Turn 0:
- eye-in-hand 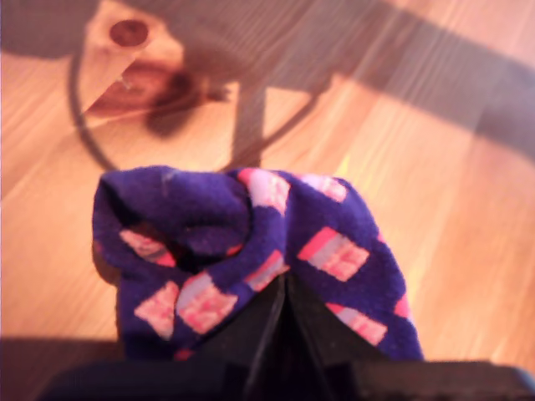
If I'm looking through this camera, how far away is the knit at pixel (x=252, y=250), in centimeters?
11.4 centimeters.

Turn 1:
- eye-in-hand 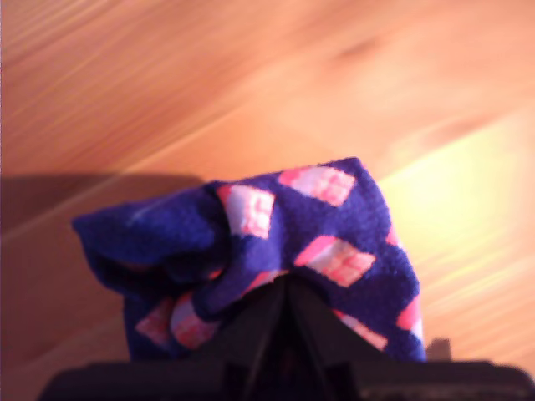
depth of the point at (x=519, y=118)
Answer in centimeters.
Around 12.7 centimeters.

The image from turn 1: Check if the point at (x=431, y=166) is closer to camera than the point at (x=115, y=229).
no

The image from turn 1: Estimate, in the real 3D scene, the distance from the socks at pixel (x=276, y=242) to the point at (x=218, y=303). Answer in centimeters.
I get 2.2 centimeters.

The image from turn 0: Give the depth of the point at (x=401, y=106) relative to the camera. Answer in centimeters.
The depth is 17.3 centimeters.

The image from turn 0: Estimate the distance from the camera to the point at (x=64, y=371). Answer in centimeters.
The camera is 12.0 centimeters from the point at (x=64, y=371).

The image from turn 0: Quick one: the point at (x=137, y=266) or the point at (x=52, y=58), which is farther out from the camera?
It's the point at (x=52, y=58).

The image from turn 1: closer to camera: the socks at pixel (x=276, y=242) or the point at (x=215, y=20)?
That would be the socks at pixel (x=276, y=242).

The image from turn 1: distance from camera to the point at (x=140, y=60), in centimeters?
It's 13.5 centimeters away.

